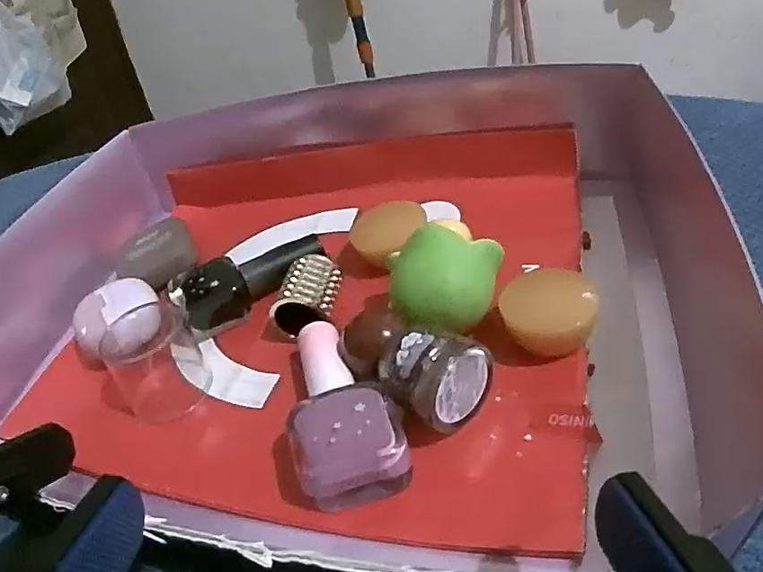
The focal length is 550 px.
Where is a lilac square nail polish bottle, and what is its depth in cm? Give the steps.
Position in the image: (348, 433)
Endpoints: (287, 425), (389, 401)
Size in the image = sqrt((389 - 287)^2 + (425 - 401)^2) = 105 px
True size: about 3.4 cm
Distance = focal length * true size / size in the image = 550 * 3.4 / 105 = 17.8 cm
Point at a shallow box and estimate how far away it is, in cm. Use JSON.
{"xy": [692, 401], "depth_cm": 16.1}
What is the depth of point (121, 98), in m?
1.35
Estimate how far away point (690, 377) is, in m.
0.17
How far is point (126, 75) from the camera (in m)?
1.36
